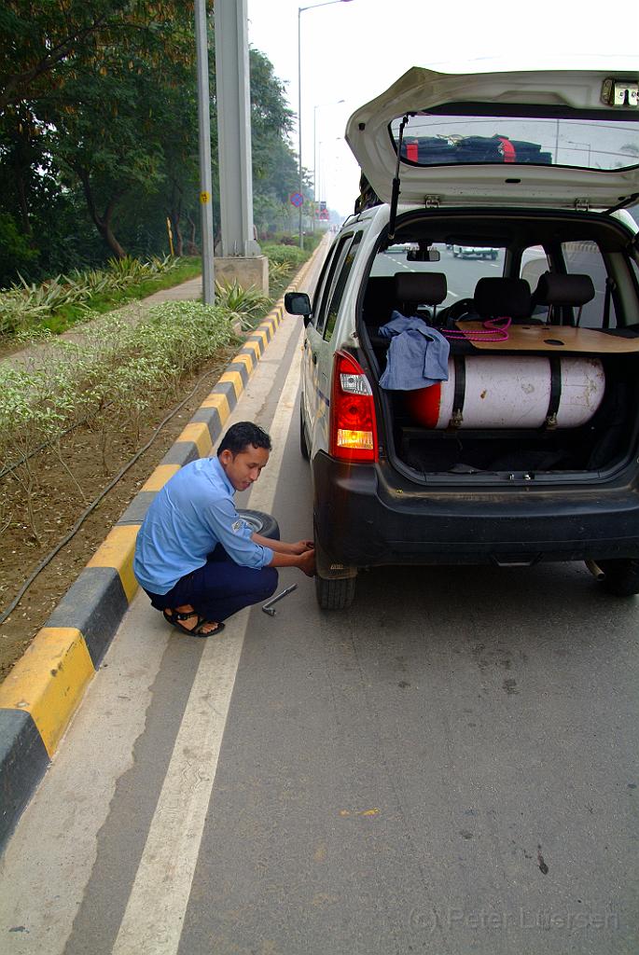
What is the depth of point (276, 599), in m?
3.557
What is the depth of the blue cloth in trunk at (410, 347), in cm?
299.4
